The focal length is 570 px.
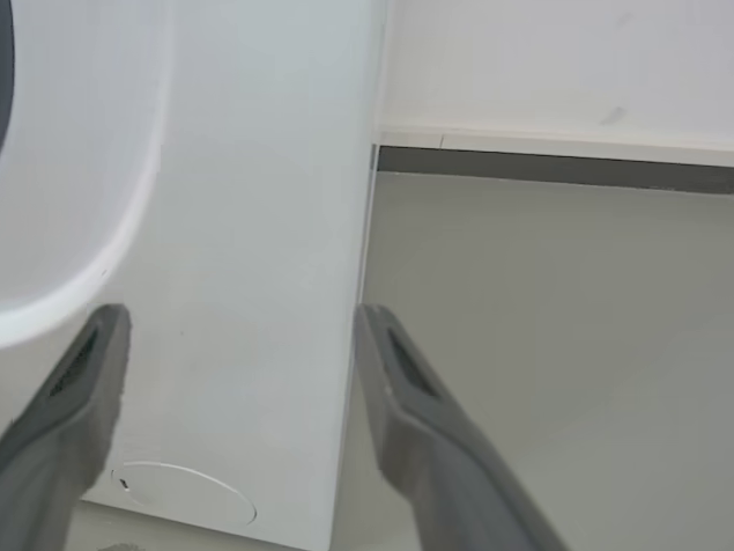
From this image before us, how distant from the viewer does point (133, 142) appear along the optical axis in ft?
0.69

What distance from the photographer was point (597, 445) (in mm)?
581

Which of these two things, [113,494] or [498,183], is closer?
[113,494]

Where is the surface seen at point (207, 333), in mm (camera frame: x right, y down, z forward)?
(-77, 28, 269)

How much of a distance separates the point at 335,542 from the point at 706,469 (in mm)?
337

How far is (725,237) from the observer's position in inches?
31.96

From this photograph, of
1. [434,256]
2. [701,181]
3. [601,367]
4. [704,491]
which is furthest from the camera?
[701,181]

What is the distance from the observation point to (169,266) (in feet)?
0.78

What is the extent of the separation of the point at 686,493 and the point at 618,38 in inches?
20.04

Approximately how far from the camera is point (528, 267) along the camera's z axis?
754 millimetres

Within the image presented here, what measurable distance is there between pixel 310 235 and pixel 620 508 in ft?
1.47

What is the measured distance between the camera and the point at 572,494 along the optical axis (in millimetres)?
541

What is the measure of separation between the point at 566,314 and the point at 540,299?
0.106ft

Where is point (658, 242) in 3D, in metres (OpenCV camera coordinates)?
(0.352, -0.041, 0.800)

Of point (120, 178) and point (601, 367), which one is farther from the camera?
point (601, 367)

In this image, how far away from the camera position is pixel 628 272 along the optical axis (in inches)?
29.77

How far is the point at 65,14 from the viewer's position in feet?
0.60

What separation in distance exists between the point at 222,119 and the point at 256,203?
3.5 cm

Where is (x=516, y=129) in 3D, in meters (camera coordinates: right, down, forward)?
(0.196, -0.200, 0.844)

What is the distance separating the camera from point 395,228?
0.80 meters

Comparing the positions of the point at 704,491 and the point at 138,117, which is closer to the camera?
the point at 138,117

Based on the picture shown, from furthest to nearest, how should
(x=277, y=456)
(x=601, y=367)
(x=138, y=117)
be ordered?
(x=601, y=367) > (x=277, y=456) > (x=138, y=117)

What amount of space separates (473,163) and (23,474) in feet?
2.81
